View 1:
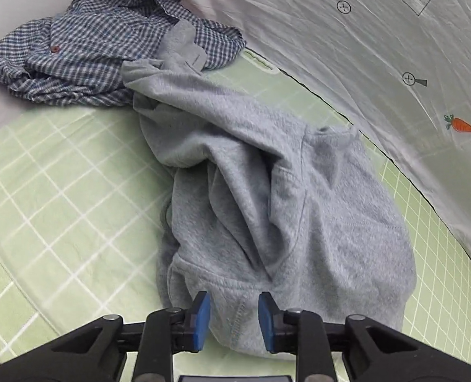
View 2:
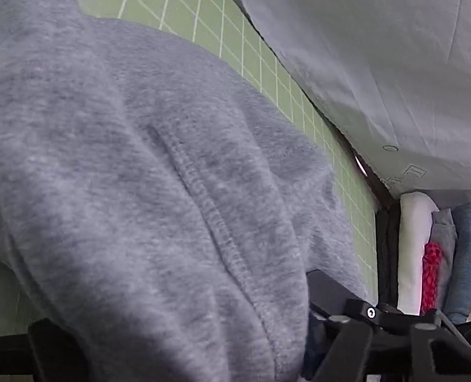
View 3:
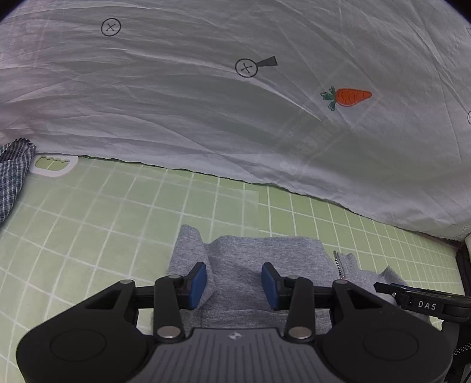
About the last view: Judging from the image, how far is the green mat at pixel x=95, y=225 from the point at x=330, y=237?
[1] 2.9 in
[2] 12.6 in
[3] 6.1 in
2
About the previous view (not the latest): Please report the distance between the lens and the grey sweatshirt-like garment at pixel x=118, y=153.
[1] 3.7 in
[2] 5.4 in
1
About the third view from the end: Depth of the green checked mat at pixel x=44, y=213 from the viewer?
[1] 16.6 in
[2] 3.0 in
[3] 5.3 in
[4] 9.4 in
4
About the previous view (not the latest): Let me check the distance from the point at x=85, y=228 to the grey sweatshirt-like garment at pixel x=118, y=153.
0.9 in
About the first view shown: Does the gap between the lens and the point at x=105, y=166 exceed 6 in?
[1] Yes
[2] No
1
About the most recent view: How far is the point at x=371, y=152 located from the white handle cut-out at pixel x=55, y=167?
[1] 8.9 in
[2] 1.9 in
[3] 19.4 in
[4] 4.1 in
3
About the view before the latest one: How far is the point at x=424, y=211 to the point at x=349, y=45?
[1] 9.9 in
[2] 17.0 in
2
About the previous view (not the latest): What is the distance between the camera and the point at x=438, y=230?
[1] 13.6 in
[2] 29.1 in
2
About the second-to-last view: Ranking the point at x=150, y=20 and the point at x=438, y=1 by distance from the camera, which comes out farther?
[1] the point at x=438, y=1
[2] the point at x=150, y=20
1
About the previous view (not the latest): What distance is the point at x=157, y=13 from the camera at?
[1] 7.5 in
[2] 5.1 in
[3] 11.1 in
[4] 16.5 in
3
